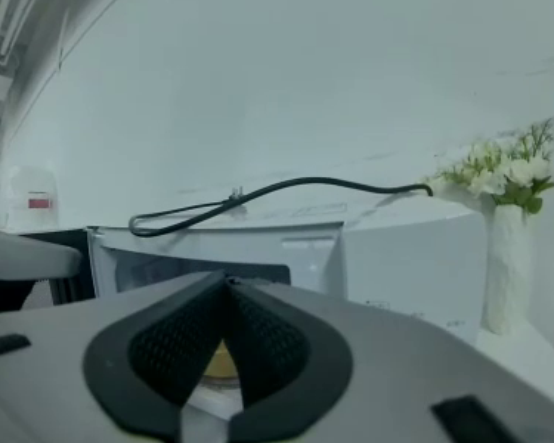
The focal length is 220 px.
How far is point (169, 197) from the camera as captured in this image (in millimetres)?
622

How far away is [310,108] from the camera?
448 millimetres

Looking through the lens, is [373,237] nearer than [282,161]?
Yes

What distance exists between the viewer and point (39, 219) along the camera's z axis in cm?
100.1

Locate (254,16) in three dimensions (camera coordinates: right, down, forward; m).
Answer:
(-0.031, -0.548, 0.446)

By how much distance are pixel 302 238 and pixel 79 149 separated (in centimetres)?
133.2

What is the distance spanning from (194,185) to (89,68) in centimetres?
113.9

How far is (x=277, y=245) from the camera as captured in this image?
0.184 meters

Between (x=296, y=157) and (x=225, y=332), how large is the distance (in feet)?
1.373

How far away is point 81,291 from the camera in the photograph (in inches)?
10.22

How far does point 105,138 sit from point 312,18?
935 mm

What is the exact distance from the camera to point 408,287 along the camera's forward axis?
0.127m

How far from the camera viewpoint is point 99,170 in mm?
781

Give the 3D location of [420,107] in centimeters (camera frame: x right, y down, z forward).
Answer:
(29.0, -20.0, 37.8)

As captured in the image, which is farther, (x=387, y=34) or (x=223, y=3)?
(x=223, y=3)

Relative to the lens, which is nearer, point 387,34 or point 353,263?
point 353,263

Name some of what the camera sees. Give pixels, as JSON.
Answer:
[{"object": "container", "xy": [216, 361]}]

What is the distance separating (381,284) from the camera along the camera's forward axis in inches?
5.18
